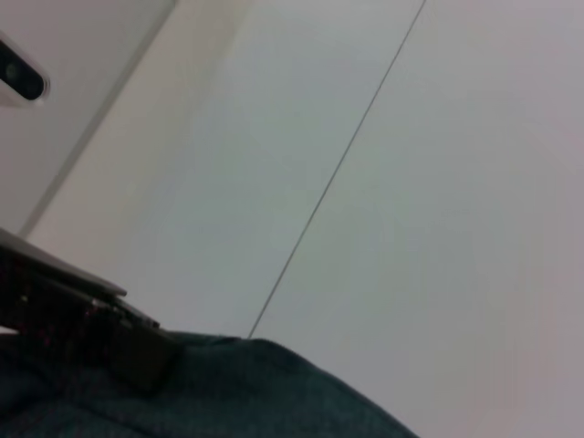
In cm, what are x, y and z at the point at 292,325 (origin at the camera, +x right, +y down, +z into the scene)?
(-0.6, 10.0, 52.7)

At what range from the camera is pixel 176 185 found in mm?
748

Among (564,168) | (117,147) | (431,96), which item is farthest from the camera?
(117,147)

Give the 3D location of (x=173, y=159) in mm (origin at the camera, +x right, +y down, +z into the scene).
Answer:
(-176, -87, 781)

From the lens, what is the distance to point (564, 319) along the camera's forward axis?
381 millimetres

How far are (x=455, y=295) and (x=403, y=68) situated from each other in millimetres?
261

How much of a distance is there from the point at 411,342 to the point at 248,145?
34.6 cm

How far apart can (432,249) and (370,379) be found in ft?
0.392

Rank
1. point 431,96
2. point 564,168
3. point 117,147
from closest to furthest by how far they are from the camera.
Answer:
point 564,168 < point 431,96 < point 117,147

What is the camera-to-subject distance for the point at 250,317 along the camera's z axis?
56.5cm

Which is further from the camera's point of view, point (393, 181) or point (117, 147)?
point (117, 147)

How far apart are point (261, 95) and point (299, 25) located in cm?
10.9

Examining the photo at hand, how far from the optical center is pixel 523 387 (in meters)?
0.380

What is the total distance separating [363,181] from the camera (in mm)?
548

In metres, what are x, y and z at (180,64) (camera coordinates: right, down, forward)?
(-0.189, -0.251, 0.890)

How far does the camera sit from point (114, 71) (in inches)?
39.58

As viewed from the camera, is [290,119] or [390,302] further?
[290,119]

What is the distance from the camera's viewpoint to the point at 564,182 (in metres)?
0.422

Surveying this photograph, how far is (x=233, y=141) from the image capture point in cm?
71.2

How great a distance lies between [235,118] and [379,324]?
37.7cm

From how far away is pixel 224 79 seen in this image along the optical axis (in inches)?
31.10

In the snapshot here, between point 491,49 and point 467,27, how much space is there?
0.045m
